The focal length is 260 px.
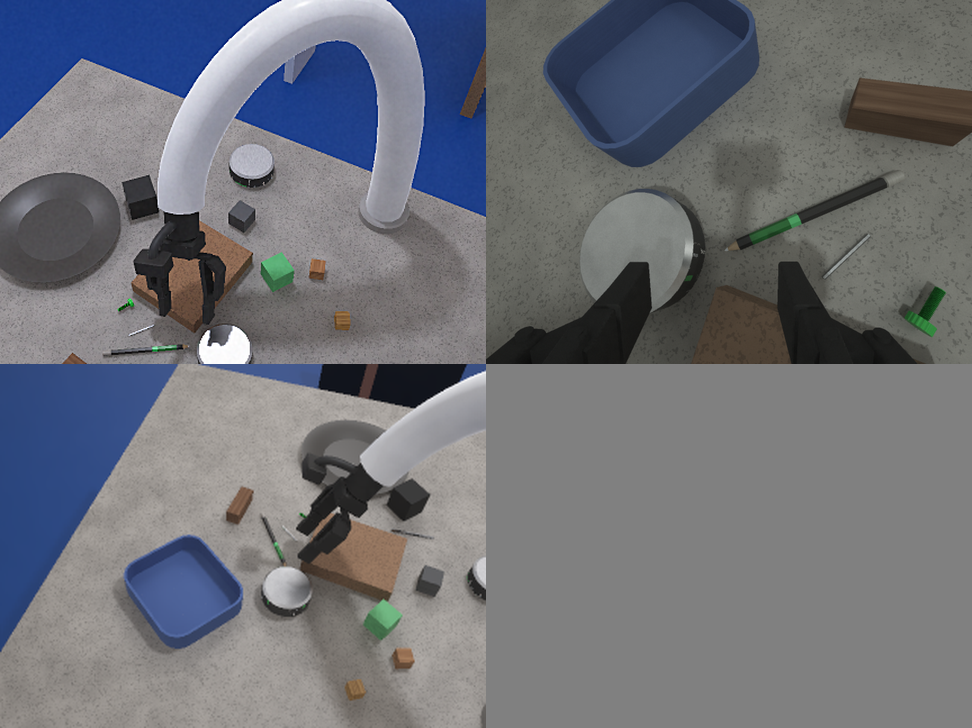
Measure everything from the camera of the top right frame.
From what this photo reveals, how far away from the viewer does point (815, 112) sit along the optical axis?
0.699ft

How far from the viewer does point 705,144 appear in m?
0.225

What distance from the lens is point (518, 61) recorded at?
32.0 cm

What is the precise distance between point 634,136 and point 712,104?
0.073 metres

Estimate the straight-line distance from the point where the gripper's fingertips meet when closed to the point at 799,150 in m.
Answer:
0.127

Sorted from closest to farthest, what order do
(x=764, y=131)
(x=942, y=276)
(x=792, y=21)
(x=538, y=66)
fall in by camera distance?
1. (x=942, y=276)
2. (x=764, y=131)
3. (x=792, y=21)
4. (x=538, y=66)

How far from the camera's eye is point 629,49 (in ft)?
0.921

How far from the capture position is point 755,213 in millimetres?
197

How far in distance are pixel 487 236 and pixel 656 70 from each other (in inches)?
8.98

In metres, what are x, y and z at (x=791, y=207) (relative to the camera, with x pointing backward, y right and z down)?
(-0.192, 0.047, 0.019)

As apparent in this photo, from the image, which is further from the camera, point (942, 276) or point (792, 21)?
point (792, 21)

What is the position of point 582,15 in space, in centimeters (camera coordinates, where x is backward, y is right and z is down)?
(-32.3, -18.5, -20.9)

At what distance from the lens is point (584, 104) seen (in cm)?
26.8

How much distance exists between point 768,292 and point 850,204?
0.281 feet

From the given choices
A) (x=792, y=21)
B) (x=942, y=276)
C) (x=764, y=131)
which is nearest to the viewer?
(x=942, y=276)

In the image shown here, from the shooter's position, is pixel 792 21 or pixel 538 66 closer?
pixel 792 21

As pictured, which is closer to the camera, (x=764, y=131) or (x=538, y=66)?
(x=764, y=131)

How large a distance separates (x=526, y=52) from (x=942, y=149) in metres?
0.452

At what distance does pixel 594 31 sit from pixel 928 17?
12.24 inches

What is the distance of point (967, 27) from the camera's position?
20.9 cm

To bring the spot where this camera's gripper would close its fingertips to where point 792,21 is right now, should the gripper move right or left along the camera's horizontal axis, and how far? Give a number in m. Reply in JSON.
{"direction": "right", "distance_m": 0.069}

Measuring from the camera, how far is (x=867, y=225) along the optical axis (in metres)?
0.178

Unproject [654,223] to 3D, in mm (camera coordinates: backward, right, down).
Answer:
(-173, -51, 28)

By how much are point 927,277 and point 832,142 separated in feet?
0.359

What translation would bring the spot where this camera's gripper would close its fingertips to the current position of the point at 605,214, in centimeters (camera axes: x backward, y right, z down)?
(-6.0, -8.1, -2.7)

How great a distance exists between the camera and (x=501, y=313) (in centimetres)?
21.5
